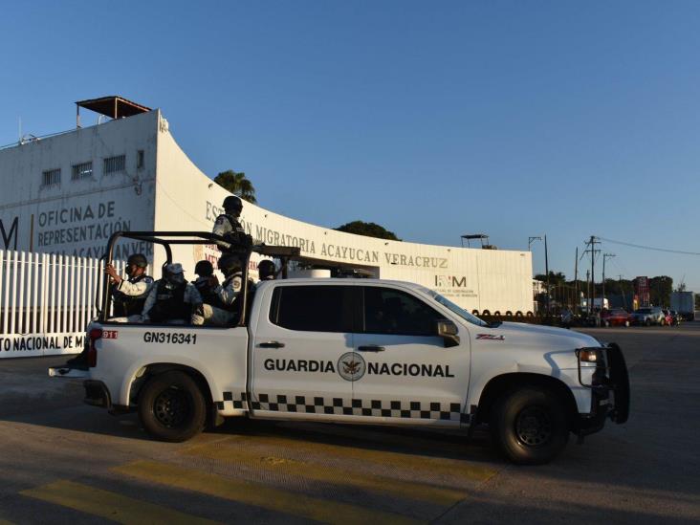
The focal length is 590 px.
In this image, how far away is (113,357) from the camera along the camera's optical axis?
6414 mm

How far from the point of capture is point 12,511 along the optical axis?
438 centimetres

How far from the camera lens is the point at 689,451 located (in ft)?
20.8

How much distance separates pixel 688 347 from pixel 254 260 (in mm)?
16343

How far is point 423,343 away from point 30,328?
40.3 feet

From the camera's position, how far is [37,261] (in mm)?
14555

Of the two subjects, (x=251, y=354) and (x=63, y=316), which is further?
(x=63, y=316)

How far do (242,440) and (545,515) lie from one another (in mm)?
3454

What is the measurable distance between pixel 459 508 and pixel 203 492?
2.05 meters

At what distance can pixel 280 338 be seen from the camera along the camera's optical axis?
6.10m

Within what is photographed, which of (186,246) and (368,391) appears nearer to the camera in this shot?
(368,391)

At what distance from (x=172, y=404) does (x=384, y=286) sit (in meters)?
2.64

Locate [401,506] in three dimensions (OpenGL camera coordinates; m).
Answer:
(0.39, -1.88, -4.56)

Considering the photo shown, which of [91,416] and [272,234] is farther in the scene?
[272,234]

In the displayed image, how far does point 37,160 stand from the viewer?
22.0m

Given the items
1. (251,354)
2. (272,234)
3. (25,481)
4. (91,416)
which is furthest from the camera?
(272,234)

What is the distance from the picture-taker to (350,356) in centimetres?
590

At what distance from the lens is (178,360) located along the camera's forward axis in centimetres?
628

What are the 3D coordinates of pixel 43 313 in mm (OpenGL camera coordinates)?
(-7587, -1255, -14633)

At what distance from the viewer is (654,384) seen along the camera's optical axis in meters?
11.6

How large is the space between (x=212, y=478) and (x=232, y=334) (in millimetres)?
1545

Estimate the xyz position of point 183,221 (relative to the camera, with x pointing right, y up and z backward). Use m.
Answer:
(-5.40, 1.33, -19.14)

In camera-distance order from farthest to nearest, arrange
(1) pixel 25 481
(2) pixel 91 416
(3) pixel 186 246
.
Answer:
(3) pixel 186 246, (2) pixel 91 416, (1) pixel 25 481
